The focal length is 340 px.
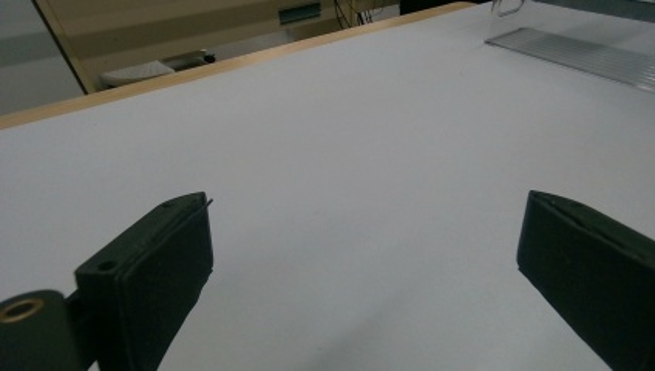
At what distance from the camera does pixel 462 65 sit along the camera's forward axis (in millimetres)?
382

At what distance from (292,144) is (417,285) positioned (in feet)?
0.50

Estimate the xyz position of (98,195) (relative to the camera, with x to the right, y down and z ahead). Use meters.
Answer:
(-0.159, 0.007, 0.231)

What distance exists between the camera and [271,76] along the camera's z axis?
376 millimetres

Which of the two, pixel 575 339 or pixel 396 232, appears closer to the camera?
pixel 575 339

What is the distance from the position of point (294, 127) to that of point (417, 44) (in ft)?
0.82

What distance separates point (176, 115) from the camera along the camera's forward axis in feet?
1.04

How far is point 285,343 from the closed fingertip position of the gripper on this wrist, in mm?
79

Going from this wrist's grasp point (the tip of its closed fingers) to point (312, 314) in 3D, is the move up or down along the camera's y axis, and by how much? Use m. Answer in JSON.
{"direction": "down", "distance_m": 0.055}

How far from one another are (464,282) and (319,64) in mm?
311

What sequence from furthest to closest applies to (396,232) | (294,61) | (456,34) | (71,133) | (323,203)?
1. (456,34)
2. (294,61)
3. (71,133)
4. (323,203)
5. (396,232)

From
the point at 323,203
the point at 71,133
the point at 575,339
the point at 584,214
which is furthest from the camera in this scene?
the point at 71,133

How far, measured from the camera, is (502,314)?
0.15 m

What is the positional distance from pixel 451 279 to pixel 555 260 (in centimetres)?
9.4

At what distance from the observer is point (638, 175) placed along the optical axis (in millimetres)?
227

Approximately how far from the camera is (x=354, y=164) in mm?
248

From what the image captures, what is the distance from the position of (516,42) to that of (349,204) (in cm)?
34.0

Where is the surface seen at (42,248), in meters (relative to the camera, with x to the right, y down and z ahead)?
(-0.168, 0.037, 0.197)

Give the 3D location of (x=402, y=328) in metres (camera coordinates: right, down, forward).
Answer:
(0.035, 0.066, 0.153)

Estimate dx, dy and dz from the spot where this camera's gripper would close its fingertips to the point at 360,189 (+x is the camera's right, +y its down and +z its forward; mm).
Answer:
(12, -4, 114)

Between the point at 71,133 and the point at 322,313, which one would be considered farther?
the point at 71,133

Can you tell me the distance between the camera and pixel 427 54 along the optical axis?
1.347 ft

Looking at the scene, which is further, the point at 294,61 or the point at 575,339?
the point at 294,61

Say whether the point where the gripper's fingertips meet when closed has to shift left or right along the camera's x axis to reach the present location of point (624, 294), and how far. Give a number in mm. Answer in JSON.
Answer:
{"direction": "right", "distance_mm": 48}

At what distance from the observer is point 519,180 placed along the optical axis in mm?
228

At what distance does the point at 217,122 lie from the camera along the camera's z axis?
30.2 centimetres

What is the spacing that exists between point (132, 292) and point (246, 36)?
1.54 m
